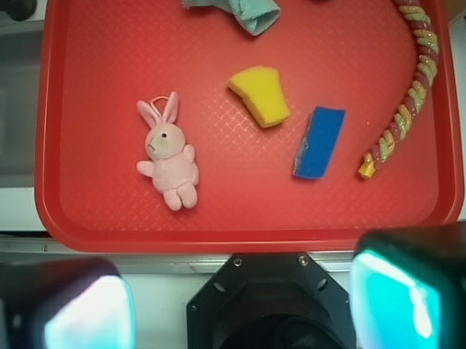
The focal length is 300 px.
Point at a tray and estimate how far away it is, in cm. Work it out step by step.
Location: (85, 211)
Edge pixels: (39, 101), (456, 101)
Size in the image = 456 - 39 = 417 px
Actual size ≈ 40.4 cm
Depth = focal length × actual size / size in the image = 300 × 40.4 / 417 = 29.1 cm
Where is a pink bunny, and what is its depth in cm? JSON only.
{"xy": [167, 154], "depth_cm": 25.7}
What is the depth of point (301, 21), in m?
0.303
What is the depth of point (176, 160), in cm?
25.9
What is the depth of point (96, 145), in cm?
28.7
